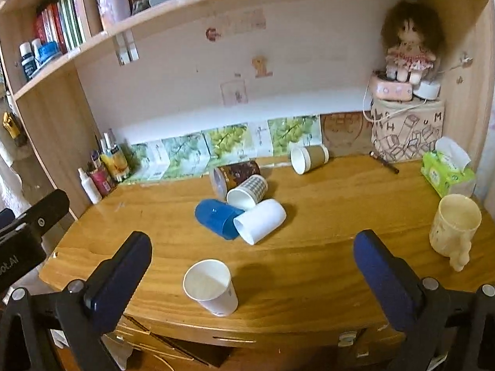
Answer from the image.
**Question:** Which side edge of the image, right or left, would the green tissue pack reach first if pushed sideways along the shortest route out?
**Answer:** Right.

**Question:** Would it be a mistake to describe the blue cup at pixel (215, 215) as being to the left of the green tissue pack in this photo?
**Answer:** No.

